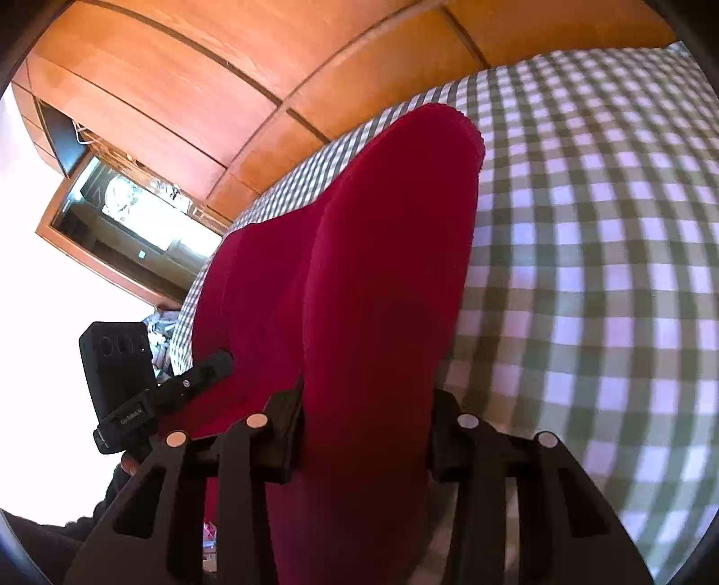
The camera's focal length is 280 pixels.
Range to the point at column 477, row 427 (inches)? Round it. Reply in plain English.
Looking through the camera, the point at column 477, row 427 is about 3 inches away.
Of the point at column 364, row 529 and the point at column 529, row 399, is the latter farther from the camera?
Yep
If you measured straight from the point at column 364, row 529 to the point at column 385, row 357 with a ruler, what would you get (inches)? Round it. Reply in plain English.
Between the point at column 364, row 529 and the point at column 385, row 357, the distance is 2 inches.
I want to know how far the point at column 385, row 357 is from the camera. Give it in inches. Round it. Reply in plain English.
The image puts the point at column 385, row 357 at a depth of 3 inches.
Which one's further back, the point at column 388, row 424 or the point at column 125, row 212? Reply in plain English.
Of the point at column 388, row 424 and the point at column 125, row 212, the one farther from the camera is the point at column 125, row 212.
Can you tell if the point at column 326, row 531 is more than 4 inches away from the camera?
Nope
What's the 3D distance the point at column 125, row 212 to the point at column 326, row 531 (inches)? Round it. Reply in plain English.
The point at column 125, row 212 and the point at column 326, row 531 sit about 147 inches from each other.
